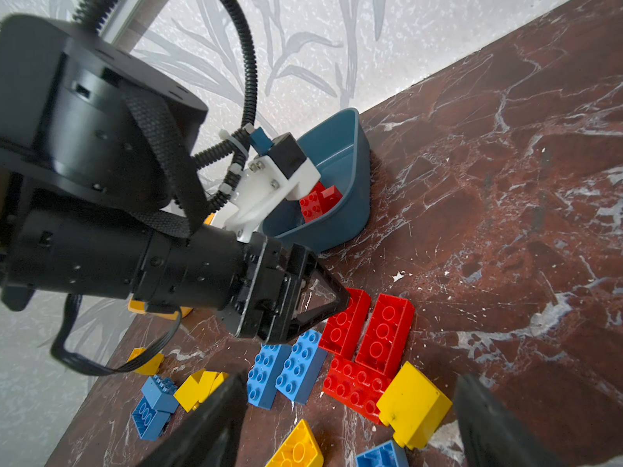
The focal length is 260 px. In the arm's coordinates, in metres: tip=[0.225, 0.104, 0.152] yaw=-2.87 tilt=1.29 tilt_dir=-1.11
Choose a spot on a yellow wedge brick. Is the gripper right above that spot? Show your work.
Yellow wedge brick: pixel (413, 403)
Going straight down, the gripper lands at: (458, 442)
Offset right in the image ~ -0.018 m
Offset up in the image ~ 0.018 m
Image right, in the arm's axes = (cos(yaw), sin(yaw)) = (cos(-2.87), sin(-2.87)) = (-0.963, -0.268)
Image up, in the arm's axes = (-sin(yaw), cos(yaw)) = (0.268, -0.963)
Move = offset right * image right + offset up * image up = -0.018 * (-0.963, -0.268) + 0.018 * (0.268, -0.963) = (0.022, -0.013) m
Goal = tip + move = (0.225, 0.104) + (0.022, -0.013) = (0.247, 0.091) m
Length of the move = sqrt(0.022**2 + (-0.013)**2) = 0.026 m
Lined up (within 0.02 m)? 0.026 >= 0.02, so no
